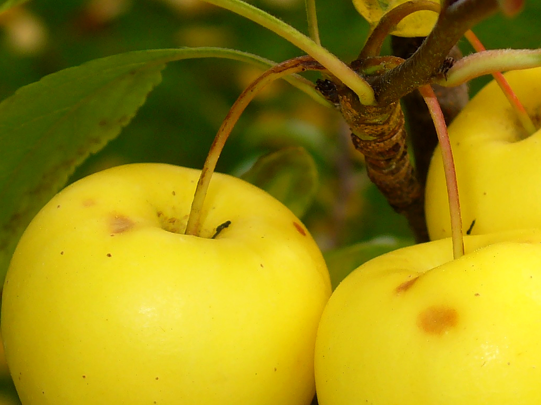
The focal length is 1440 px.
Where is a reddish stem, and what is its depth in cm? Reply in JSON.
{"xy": [446, 168], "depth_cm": 15.0}
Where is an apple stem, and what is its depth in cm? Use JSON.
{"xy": [226, 131], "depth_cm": 15.4}
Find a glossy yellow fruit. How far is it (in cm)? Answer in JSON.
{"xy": [485, 381], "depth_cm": 14.0}
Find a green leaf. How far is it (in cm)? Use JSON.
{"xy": [35, 159], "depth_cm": 16.5}
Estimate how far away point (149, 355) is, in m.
0.146
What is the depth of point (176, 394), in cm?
14.8
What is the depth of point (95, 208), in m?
0.155
